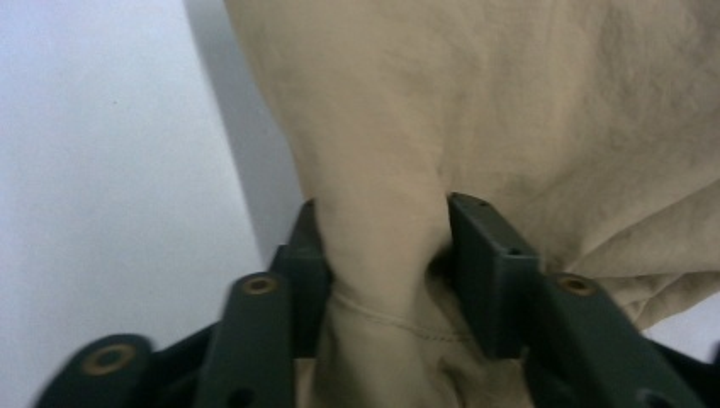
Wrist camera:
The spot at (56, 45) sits 11.9 centimetres from the camera.
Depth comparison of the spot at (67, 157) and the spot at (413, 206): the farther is the spot at (67, 157).
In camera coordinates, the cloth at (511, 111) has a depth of 10.9 centimetres.
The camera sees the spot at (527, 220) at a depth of 10.7 centimetres.
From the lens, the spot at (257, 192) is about 11.6 centimetres away.
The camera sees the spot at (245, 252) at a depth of 11.1 centimetres.
